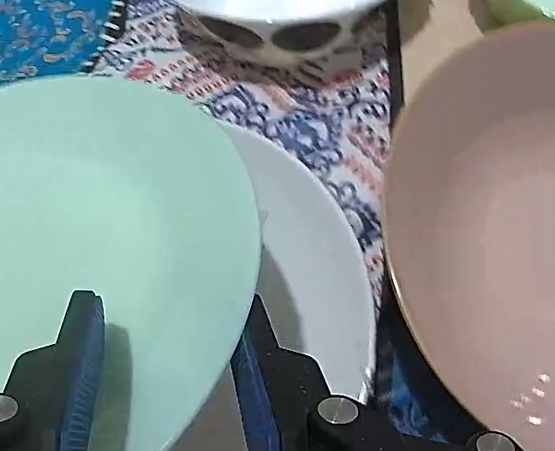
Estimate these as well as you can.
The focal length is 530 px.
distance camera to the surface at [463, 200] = 8in
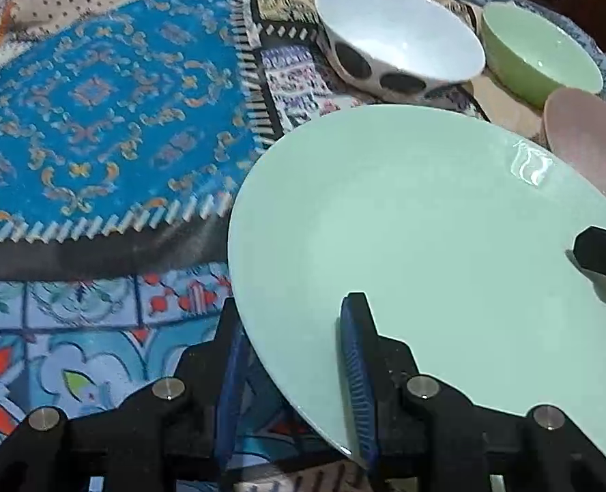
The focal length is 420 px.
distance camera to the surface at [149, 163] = 10in
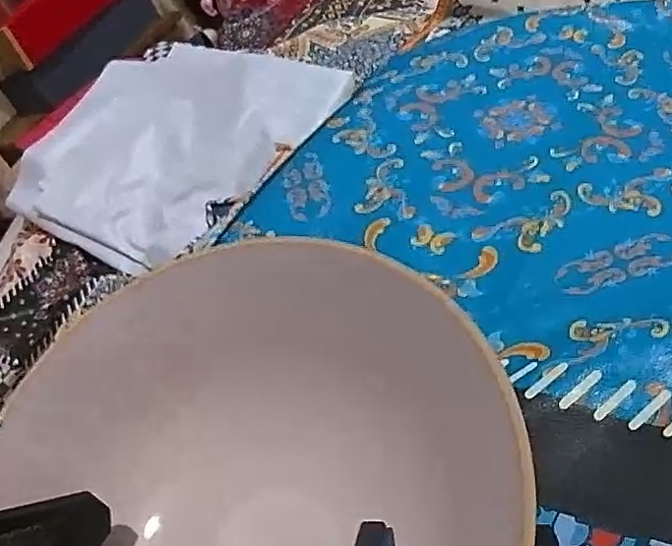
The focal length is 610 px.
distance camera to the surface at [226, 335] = 7in
